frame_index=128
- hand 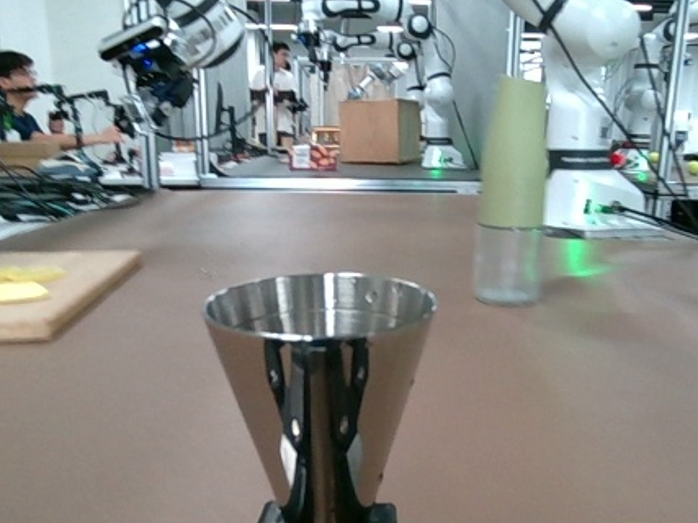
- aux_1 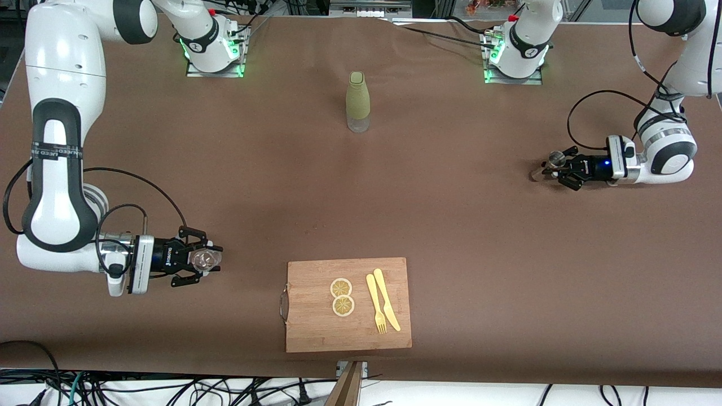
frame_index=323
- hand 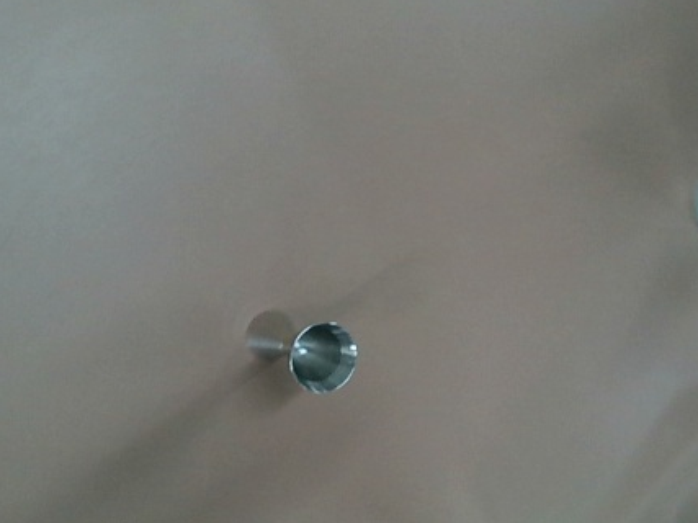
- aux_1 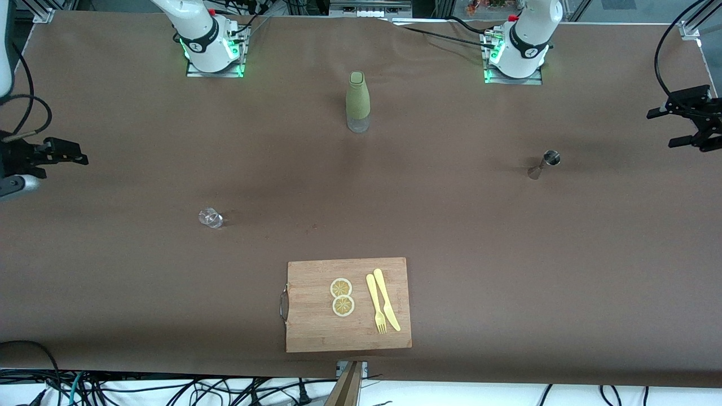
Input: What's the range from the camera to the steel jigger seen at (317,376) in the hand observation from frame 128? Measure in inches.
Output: 4.2 in.
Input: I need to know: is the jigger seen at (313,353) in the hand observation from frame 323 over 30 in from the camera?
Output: No.
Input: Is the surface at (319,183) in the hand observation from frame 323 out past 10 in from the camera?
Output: Yes.
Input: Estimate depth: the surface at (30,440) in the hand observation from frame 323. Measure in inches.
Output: 17.7 in.
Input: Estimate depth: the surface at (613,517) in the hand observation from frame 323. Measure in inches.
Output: 28.0 in.
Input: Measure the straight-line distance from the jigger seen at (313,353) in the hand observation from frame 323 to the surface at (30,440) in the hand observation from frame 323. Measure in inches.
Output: 8.4 in.
